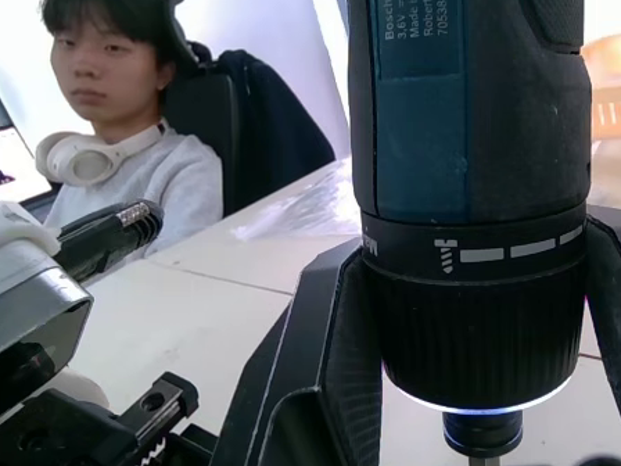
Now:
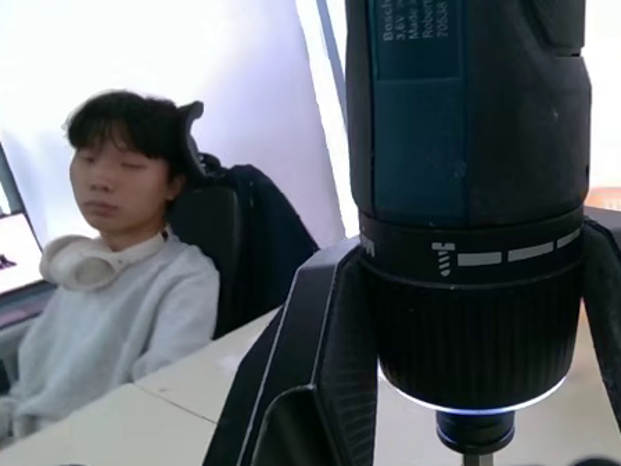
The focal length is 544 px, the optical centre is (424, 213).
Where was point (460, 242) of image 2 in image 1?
moved
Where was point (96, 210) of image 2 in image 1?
[84, 98]
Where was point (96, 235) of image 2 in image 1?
[88, 128]
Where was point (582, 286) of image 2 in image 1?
on the gripper
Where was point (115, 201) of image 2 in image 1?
[103, 89]
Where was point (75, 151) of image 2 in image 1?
[54, 37]
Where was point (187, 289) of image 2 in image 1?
[190, 176]
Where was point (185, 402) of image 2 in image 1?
[200, 266]
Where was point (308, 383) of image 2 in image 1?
on the gripper
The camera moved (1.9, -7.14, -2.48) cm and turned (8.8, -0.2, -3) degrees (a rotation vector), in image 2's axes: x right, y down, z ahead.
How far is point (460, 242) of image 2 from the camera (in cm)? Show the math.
Same point in image 1: it moved, so can't triangulate
Estimated depth ≈ 7.5 cm
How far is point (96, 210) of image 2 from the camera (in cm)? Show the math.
Same point in image 1: (84, 98)
Lens distortion: small
With the camera's turn undone = (84, 98) rotated by (-8.8, 0.2, 3) degrees = (98, 166)
Shift in y = 166 - 210 = -44 px
Pixels from centre = 166 - 213 = -47 px
Depth = (focal length * move down - pixels from centre * move ahead) / shift = (544 * (-7.14) - (-47) * (-2.48)) / (-44) = (-3884.16 - 116.56) / (-44) = -4000.72 / (-44) = 90.9 cm
